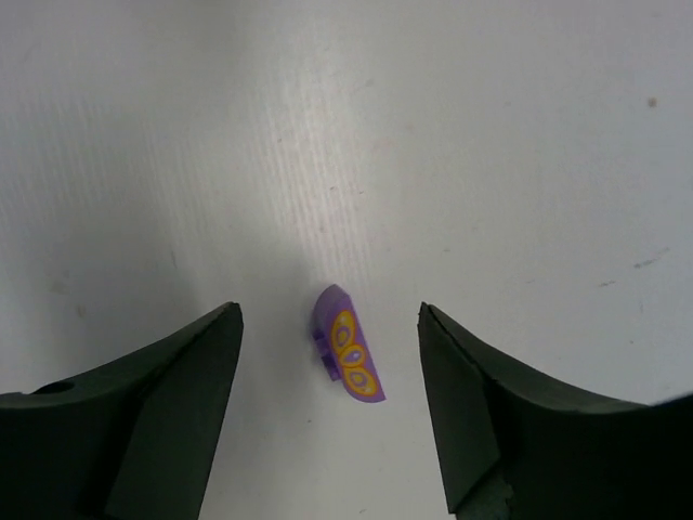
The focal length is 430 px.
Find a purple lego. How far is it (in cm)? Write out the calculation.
Pixel: (338, 335)
Endpoints: (322, 292), (361, 401)
Apparent span = √((361 - 322)² + (401 - 292)²) = 116 px
Physical span ≈ 6.3 cm
Depth = focal length × physical span / apparent span = 430 × 6.3 / 116 = 23.4 cm
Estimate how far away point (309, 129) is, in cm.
23.1
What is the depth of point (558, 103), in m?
0.269
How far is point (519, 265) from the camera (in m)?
0.278
